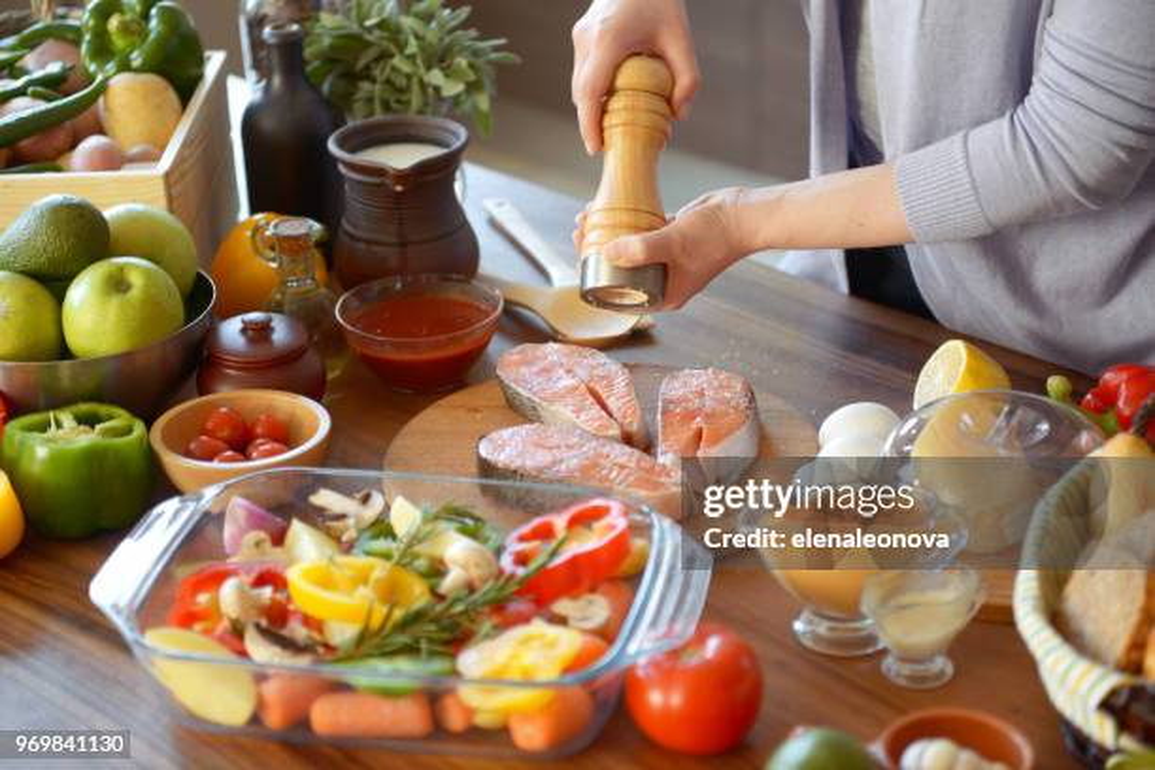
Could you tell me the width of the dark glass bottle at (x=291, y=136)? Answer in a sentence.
It measures about 0.08 m.

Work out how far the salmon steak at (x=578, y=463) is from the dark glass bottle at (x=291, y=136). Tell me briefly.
About 0.46 m apart.

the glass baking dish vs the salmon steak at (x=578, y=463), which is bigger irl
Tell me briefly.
The glass baking dish, by longest dimension.

